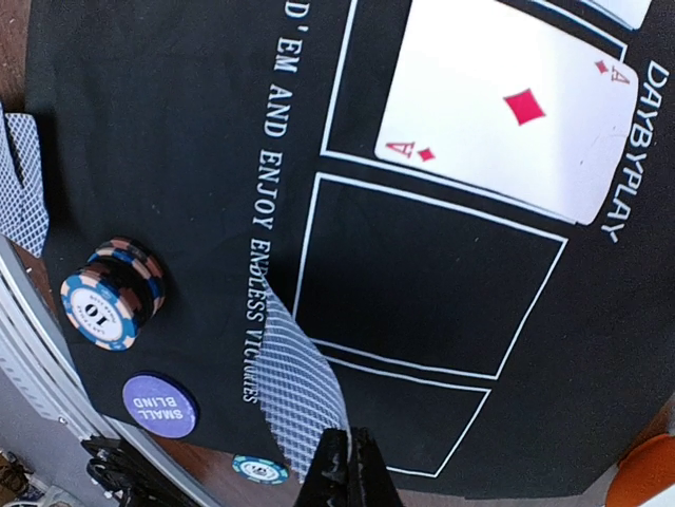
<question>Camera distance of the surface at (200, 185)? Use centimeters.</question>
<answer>It's 12.1 cm away.</answer>
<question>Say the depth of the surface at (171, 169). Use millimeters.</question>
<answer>About 119 mm.</answer>
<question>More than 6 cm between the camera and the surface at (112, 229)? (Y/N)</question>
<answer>Y</answer>
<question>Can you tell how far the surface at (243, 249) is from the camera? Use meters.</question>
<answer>Depth: 0.132 m.</answer>
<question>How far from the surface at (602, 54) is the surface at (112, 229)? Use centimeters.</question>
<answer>Roughly 20.0 cm.</answer>
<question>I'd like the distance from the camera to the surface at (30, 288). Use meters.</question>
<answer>It's about 0.162 m away.</answer>
